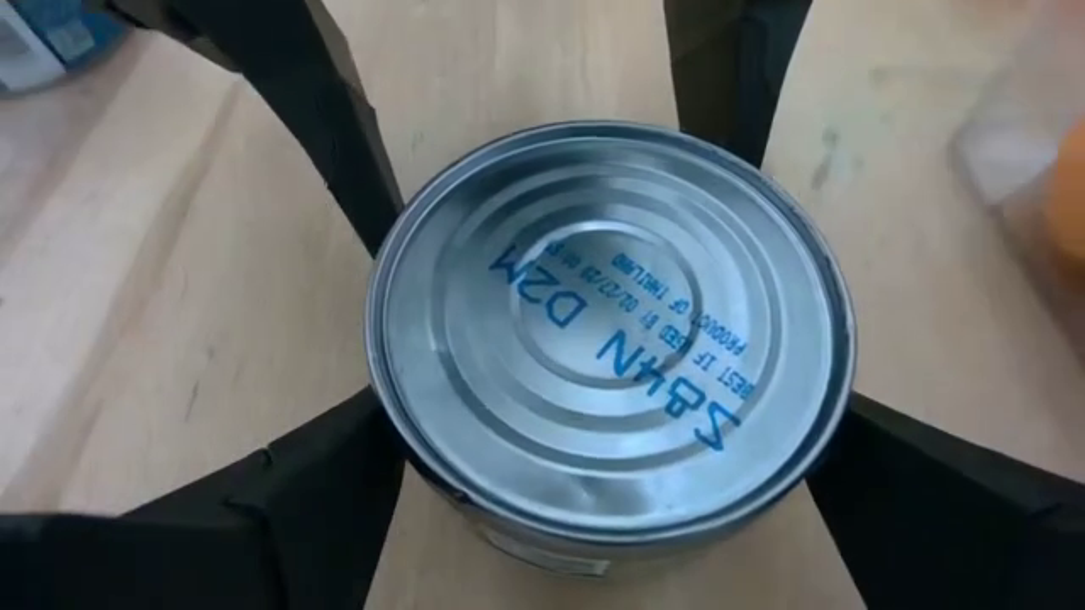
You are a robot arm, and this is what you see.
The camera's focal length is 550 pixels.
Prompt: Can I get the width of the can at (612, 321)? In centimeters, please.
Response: 7.2 cm

